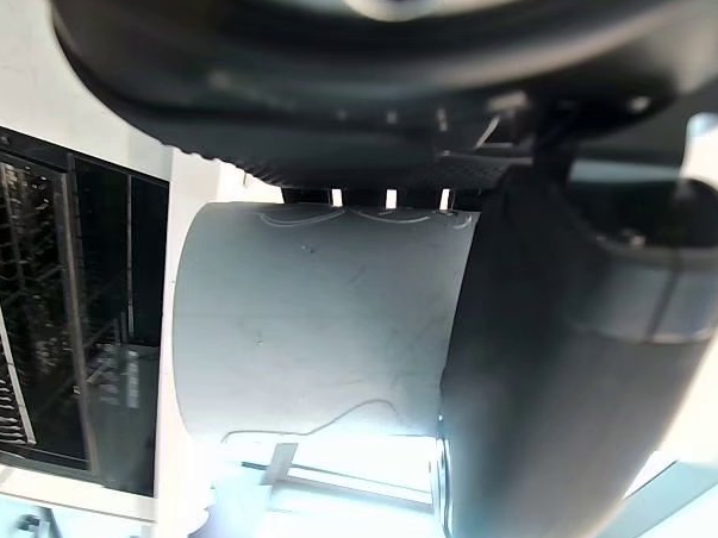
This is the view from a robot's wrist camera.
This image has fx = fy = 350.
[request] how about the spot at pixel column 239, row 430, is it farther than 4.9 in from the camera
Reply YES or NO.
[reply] NO
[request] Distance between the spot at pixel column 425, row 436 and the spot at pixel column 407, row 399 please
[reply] Just about 0.4 in.
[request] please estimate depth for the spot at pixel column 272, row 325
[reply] Approximately 2.9 in.
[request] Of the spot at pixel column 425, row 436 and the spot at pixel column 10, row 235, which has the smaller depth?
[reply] The spot at pixel column 425, row 436, I think.
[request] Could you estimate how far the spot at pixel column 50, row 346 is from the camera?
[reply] 18.5 in or so.
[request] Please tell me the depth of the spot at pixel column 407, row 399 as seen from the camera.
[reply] 2.9 in from the camera.
